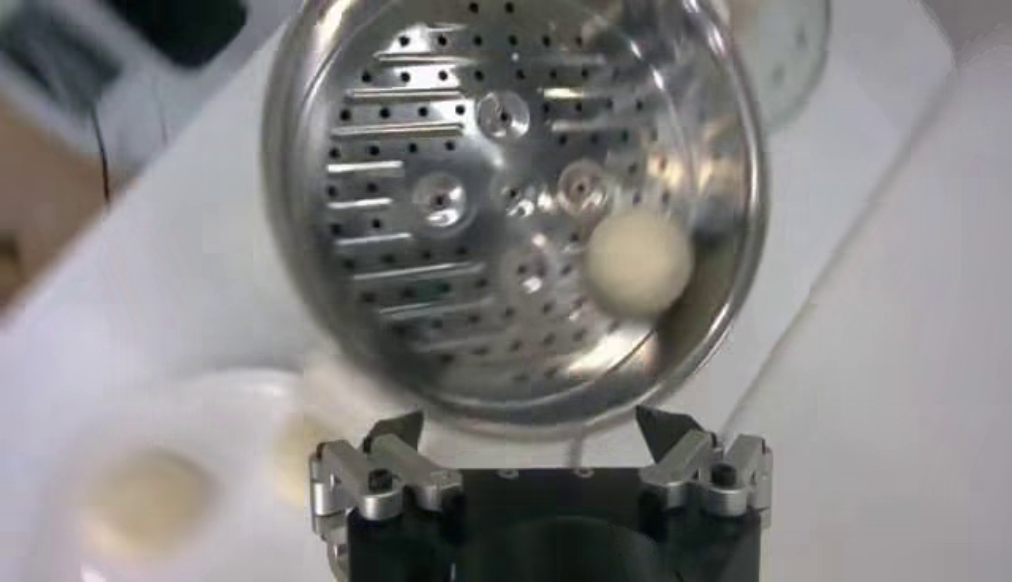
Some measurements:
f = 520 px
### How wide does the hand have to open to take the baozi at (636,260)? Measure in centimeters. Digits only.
7.3

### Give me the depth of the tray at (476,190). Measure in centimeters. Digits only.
35.2

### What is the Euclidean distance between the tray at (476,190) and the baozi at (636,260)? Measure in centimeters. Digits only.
11.7

